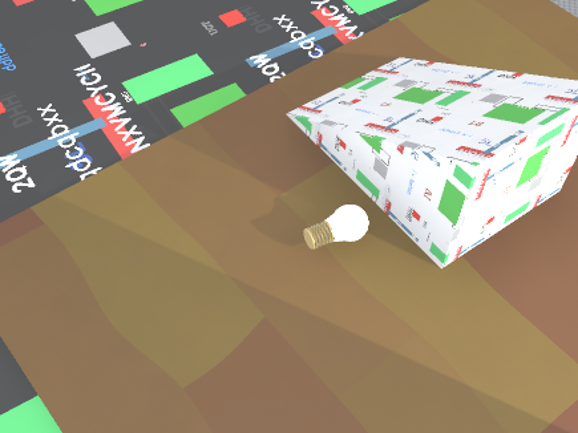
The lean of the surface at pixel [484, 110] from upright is 59°.
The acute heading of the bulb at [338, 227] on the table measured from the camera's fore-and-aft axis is 60°.
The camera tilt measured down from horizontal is 52°.
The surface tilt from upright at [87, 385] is 90°.
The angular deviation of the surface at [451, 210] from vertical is 0°.
